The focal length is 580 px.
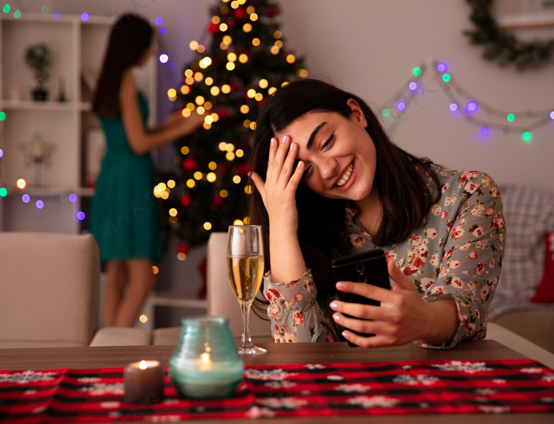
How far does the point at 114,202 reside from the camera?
10.4 feet

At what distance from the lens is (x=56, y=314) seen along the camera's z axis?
1.66m

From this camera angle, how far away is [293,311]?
4.01ft

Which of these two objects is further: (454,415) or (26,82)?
(26,82)

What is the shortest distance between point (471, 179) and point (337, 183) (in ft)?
1.01

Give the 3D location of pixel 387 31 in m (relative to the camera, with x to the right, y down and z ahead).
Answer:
(0.70, -1.16, 3.69)

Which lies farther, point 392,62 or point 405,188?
point 392,62

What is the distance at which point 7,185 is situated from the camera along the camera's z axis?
11.8 ft

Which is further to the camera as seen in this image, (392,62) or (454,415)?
(392,62)

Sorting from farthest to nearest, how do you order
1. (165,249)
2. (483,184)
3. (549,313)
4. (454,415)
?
(165,249)
(549,313)
(483,184)
(454,415)

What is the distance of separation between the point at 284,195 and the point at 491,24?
9.26 feet

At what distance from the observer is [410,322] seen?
860 millimetres

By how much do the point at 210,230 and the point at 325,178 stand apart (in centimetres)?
196

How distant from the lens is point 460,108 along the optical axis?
12.0 ft

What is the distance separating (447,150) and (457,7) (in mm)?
897

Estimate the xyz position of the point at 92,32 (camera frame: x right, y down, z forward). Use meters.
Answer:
(-1.17, -1.14, 3.67)

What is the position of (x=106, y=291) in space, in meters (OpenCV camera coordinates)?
(-0.94, 0.44, 3.20)

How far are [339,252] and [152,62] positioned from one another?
2.49 m

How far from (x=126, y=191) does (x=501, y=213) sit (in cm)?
232

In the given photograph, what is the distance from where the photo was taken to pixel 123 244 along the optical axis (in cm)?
313

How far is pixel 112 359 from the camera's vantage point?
0.89 metres

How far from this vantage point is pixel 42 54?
3551 millimetres

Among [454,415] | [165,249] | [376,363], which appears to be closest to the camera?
[454,415]
